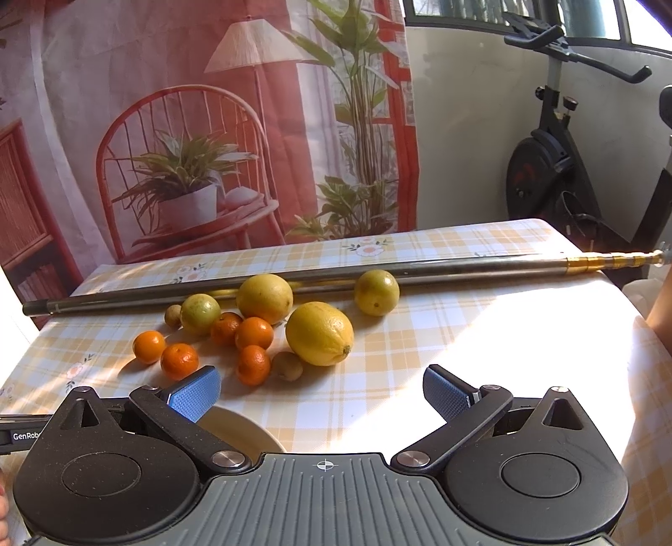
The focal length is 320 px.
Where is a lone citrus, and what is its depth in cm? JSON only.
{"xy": [376, 292], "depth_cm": 30.4}
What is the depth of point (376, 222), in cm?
95.9
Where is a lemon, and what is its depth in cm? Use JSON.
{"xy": [319, 334], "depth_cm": 25.6}
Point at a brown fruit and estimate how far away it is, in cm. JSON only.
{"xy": [287, 366], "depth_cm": 26.5}
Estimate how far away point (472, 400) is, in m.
0.088
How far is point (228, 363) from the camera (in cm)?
30.0
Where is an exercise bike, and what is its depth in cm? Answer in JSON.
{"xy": [558, 168], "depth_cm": 73.9}
